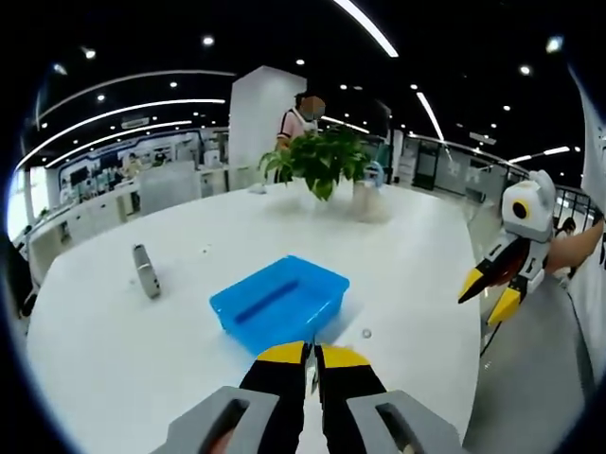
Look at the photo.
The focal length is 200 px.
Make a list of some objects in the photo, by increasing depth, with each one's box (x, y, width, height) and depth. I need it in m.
- gray handheld device: [133, 244, 28, 55], 0.257 m
- blue plastic tray: [210, 255, 139, 101], 0.323 m
- green potted plant: [258, 127, 112, 74], 0.569 m

